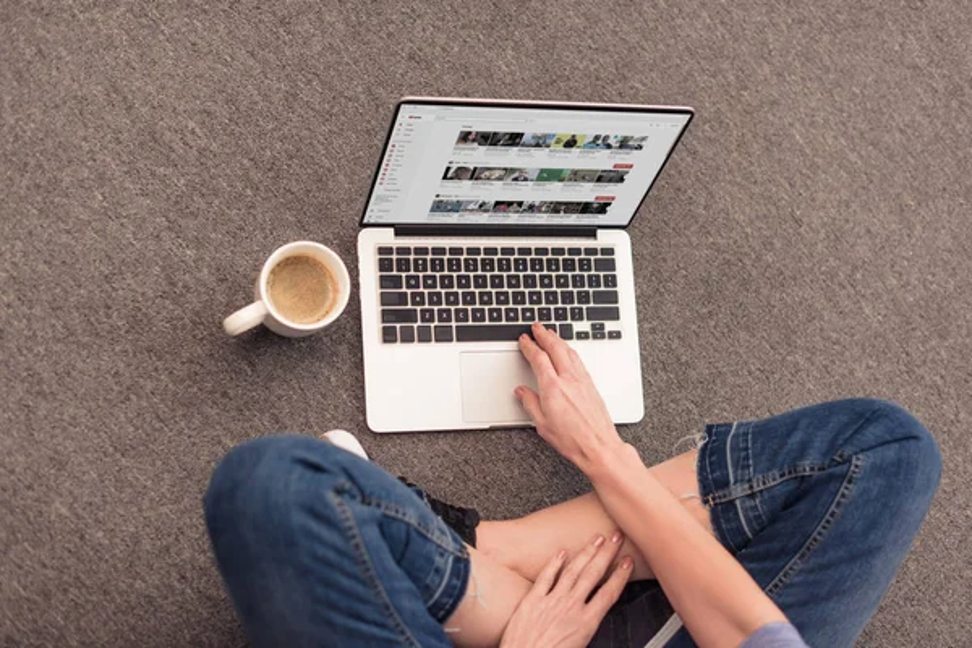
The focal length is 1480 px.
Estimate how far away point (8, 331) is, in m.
1.636
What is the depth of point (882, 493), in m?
1.555
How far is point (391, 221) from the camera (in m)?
1.672
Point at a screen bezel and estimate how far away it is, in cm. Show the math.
Pixel: (540, 107)
Opposite edges: (375, 169), (686, 130)
Apparent span = √((686 − 375)² + (169 − 130)²) = 313 px
Physical span ≈ 31.4 cm
Depth = focal length × physical span ÷ apparent span = 1480 × 31.4 ÷ 313 = 148.5 cm
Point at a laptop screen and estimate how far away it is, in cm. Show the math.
Pixel: (519, 162)
Opposite edges: (376, 175), (671, 149)
Apparent span = √((671 − 376)² + (175 − 149)²) = 296 px
Physical span ≈ 31.7 cm
Depth = focal length × physical span ÷ apparent span = 1480 × 31.7 ÷ 296 = 158.5 cm
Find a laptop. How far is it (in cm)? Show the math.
Pixel: (501, 253)
Opposite edges: (391, 431), (598, 104)
Apparent span = √((598 − 391)² + (431 − 104)²) = 387 px
Physical span ≈ 43.7 cm
Depth = focal length × physical span ÷ apparent span = 1480 × 43.7 ÷ 387 = 167.1 cm
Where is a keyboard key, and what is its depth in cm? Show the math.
Pixel: (491, 332)
Opposite edges: (456, 334), (528, 331)
Apparent span = √((528 − 456)² + (334 − 331)²) = 72 px
Physical span ≈ 8.3 cm
Depth = focal length × physical span ÷ apparent span = 1480 × 8.3 ÷ 72 = 170.6 cm
